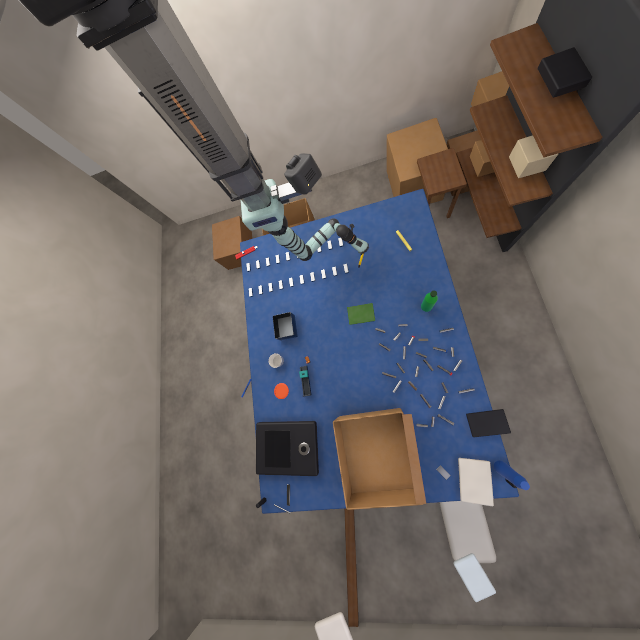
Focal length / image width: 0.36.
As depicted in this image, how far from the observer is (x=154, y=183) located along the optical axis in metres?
2.755

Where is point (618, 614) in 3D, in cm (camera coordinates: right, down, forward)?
(196.1, 193.5, 170.2)

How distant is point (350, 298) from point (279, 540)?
2.224 m

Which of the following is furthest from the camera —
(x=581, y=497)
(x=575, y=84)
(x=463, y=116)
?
(x=463, y=116)

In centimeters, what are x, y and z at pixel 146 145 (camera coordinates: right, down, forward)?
(-157.9, -158.8, 235.9)

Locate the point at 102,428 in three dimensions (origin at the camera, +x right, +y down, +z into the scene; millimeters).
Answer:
(-1903, 949, 2267)

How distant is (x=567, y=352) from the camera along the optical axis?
205.4 centimetres

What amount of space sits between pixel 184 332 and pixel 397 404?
252.4 centimetres

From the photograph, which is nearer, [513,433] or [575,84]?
[575,84]

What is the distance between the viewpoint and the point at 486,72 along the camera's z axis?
2207 millimetres

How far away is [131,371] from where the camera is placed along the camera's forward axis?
263.8 centimetres

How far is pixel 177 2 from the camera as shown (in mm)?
1567

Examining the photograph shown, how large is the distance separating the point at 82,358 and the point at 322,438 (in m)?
2.177

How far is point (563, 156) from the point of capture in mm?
1509

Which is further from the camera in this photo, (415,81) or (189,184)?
(189,184)

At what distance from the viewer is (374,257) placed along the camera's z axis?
186.3cm

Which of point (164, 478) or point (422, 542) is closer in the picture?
point (422, 542)

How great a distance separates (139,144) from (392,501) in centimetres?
338.9

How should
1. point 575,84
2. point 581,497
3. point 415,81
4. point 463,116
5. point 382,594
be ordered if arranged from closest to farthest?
1. point 575,84
2. point 581,497
3. point 382,594
4. point 415,81
5. point 463,116

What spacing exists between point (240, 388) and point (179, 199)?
2284 mm

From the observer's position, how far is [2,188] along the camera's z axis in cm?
194.7

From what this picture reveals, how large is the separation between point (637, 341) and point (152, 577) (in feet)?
13.708

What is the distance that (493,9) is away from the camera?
1.821 m
